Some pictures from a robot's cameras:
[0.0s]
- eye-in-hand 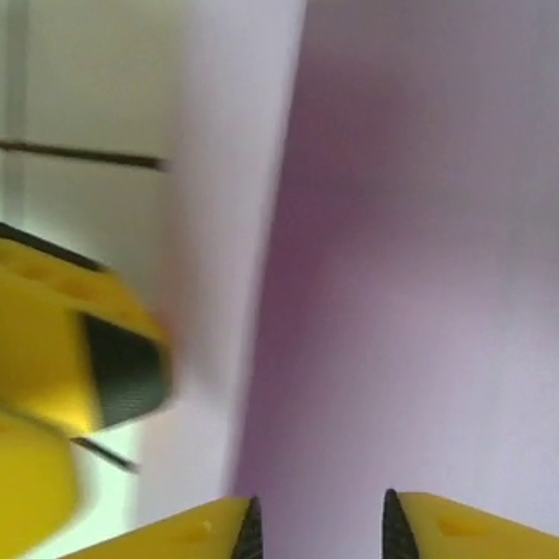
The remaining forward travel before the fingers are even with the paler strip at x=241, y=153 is 10.8cm.
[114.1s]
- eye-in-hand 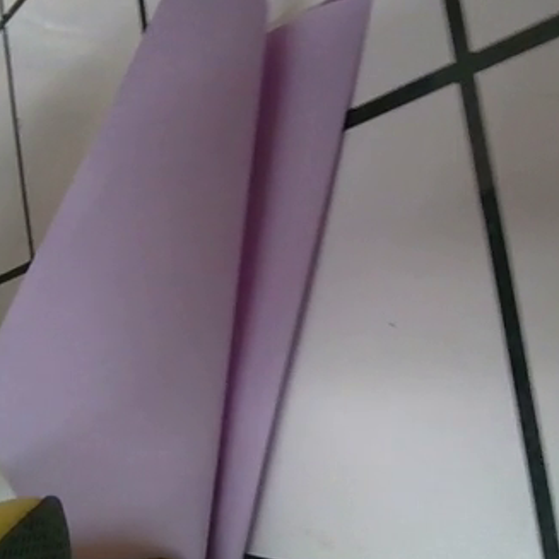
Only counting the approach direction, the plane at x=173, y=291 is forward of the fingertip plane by 6.9cm.
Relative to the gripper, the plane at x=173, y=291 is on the left.
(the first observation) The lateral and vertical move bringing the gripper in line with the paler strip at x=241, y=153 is 2.0cm to the left and 2.2cm up.
